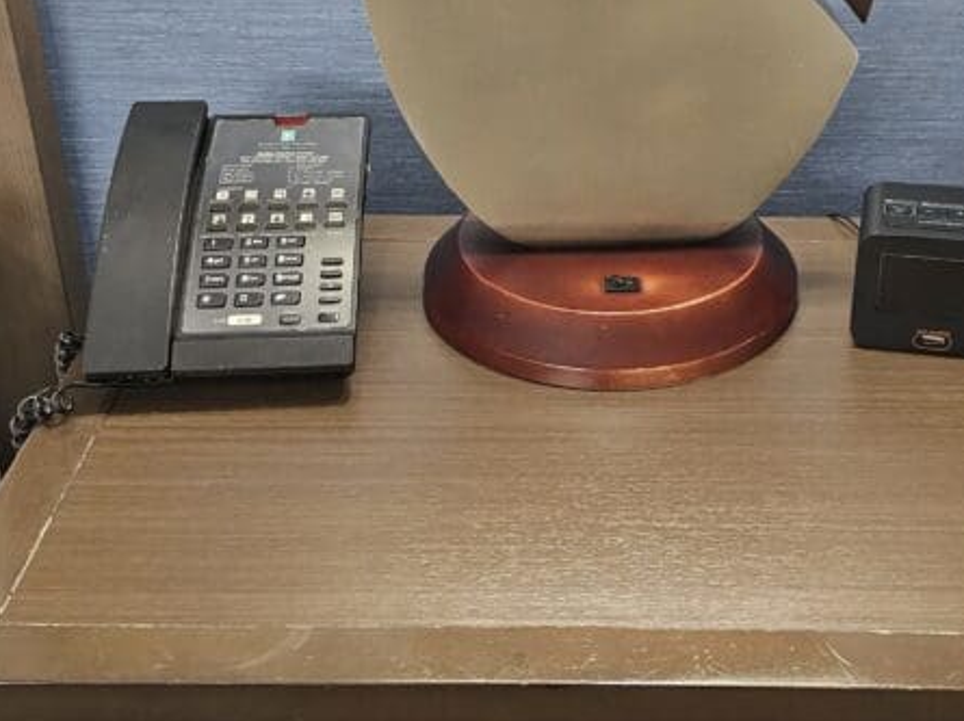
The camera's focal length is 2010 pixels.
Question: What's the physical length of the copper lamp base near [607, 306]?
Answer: 0.210 meters.

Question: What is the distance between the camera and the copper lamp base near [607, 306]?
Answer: The depth is 1.132 meters.

